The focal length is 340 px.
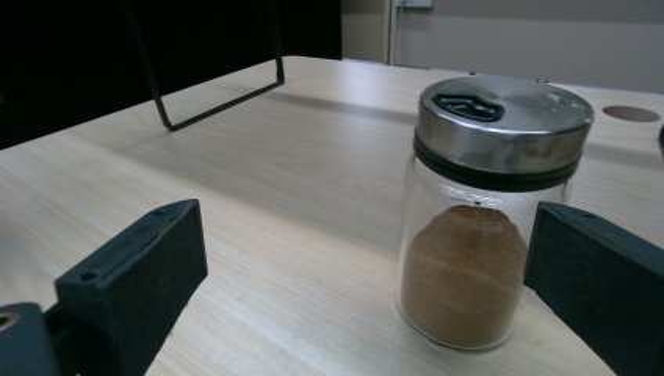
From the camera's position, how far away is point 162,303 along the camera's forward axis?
0.216 feet

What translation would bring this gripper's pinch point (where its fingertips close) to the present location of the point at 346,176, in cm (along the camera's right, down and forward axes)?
(0.4, -1.6, 17.3)

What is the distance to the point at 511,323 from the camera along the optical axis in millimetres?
151

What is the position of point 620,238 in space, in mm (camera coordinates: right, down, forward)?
(56, 10, 66)

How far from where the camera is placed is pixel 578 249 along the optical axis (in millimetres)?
70

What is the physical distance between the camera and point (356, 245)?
217 mm

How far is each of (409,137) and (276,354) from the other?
0.249 m

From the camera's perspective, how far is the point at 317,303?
181 mm

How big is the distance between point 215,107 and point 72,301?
1.368 ft

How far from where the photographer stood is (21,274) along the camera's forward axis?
0.679 ft

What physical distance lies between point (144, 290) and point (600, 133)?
407 mm

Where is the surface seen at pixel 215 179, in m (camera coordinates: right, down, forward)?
(-0.100, -0.007, 0.292)

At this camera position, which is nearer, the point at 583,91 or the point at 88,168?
the point at 88,168

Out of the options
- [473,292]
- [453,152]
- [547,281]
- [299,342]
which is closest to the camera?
[547,281]

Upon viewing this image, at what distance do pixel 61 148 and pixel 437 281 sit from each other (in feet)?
1.324

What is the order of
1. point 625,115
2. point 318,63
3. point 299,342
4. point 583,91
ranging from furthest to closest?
point 318,63 > point 583,91 > point 625,115 > point 299,342

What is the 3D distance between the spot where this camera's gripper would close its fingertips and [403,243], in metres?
0.049

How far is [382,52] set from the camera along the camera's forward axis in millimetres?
1768

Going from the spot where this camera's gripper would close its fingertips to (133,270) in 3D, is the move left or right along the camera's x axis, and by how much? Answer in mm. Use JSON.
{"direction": "left", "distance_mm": 42}

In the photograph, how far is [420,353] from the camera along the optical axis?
0.155 meters

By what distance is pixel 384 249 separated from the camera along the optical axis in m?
0.212

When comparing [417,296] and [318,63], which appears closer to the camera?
[417,296]

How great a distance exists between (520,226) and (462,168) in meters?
0.029

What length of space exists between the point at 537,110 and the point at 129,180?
1.005ft

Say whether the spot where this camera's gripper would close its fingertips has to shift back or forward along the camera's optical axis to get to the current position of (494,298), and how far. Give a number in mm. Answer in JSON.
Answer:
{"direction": "forward", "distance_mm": 21}

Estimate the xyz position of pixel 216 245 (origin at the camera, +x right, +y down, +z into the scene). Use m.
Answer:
(-0.075, 0.037, 0.221)

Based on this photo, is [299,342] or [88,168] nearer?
[299,342]
